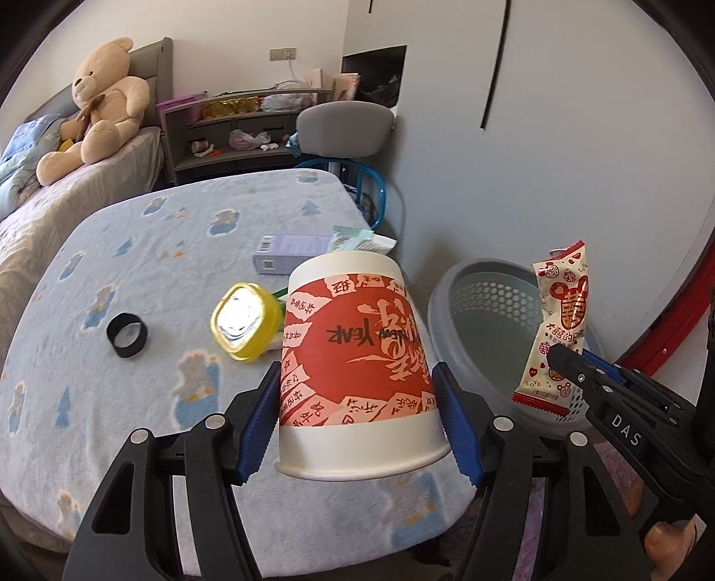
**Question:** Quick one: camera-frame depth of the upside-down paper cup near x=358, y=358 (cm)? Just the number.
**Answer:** 8.8

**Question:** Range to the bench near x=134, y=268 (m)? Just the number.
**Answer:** 0.311

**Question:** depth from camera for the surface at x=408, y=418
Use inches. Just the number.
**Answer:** 3.2

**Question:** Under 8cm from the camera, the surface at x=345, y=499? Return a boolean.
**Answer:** False

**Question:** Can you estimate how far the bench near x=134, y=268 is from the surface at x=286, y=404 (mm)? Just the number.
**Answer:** 395

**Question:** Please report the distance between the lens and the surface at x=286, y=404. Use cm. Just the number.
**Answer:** 9.0

